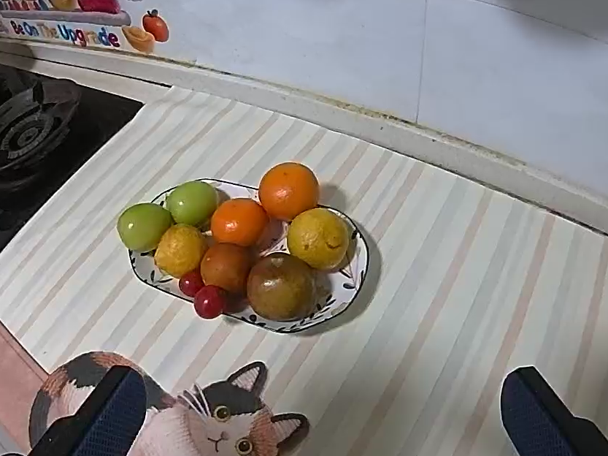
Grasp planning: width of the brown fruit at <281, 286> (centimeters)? 6.3 cm
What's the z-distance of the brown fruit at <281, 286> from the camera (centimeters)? 40.8 cm
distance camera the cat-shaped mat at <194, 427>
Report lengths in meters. 0.394 m
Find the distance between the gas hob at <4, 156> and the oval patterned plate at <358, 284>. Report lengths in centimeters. 63.4 cm
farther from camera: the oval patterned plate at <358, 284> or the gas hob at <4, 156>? The gas hob
